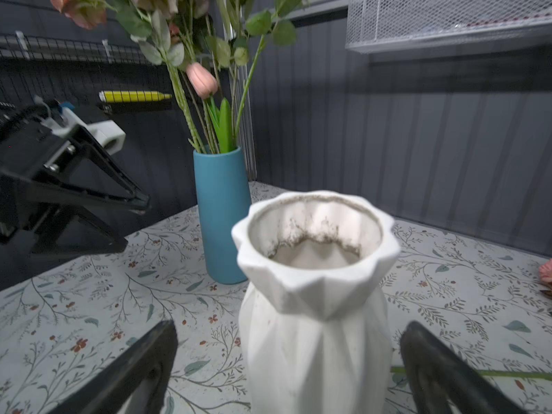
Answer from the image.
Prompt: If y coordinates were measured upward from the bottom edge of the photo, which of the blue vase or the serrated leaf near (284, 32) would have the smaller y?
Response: the blue vase

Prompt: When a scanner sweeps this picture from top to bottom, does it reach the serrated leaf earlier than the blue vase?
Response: yes

